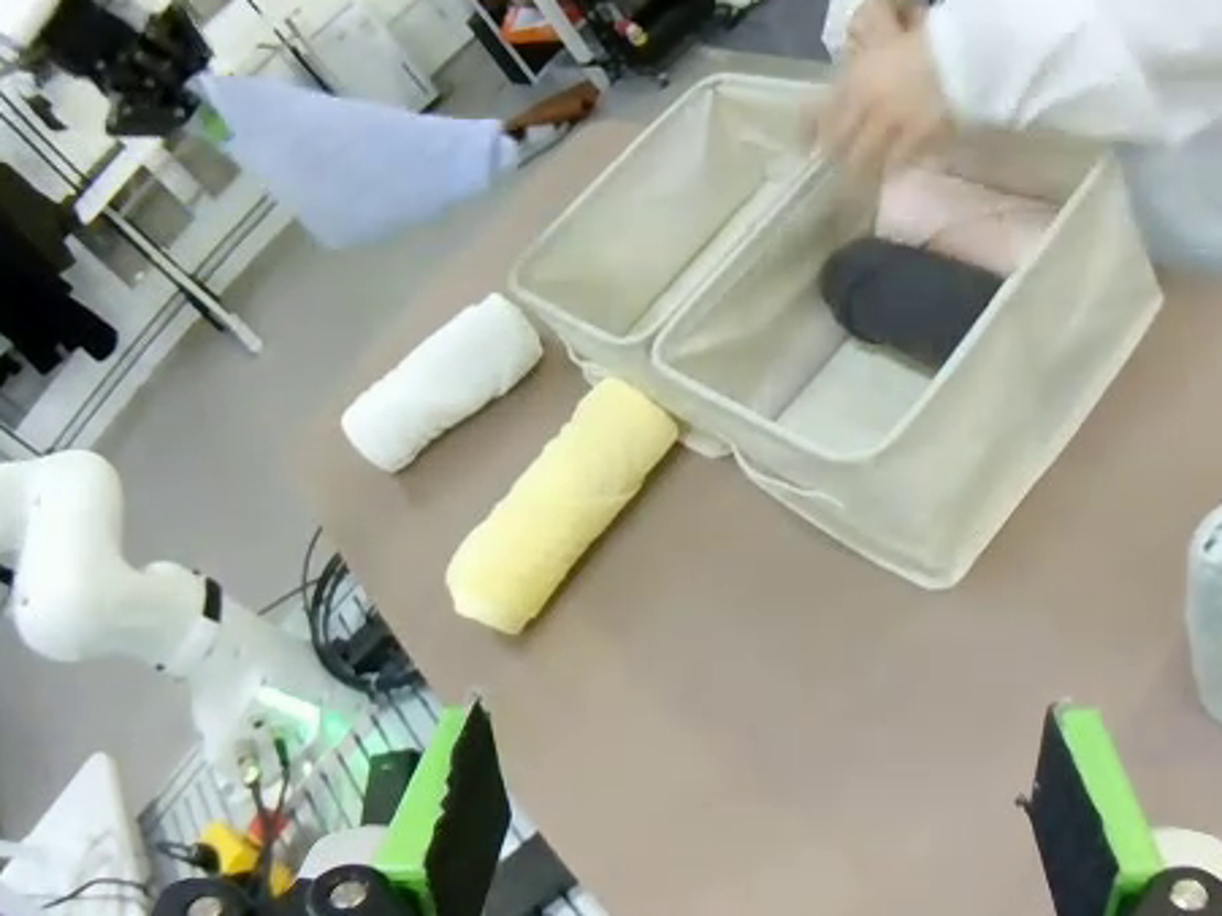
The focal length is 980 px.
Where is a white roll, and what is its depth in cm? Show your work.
Position in the image: (486, 348)
Edges: (415, 351), (465, 415)
Span in the image = √((465 - 415)² + (415 - 351)²) = 81 px
Actual span ≈ 8.0 cm
Depth = focal length × actual span / span in the image = 980 × 8.0 / 81 = 96.8 cm
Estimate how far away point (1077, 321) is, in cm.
58.7
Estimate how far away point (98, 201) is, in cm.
326.3
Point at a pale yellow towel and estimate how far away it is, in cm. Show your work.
Position in the image: (524, 551)
Edges: (519, 477), (594, 539)
Span in the image = √((594 - 519)² + (539 - 477)²) = 97 px
Actual span ≈ 7.5 cm
Depth = focal length × actual span / span in the image = 980 × 7.5 / 97 = 75.8 cm
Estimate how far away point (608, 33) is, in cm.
316.0
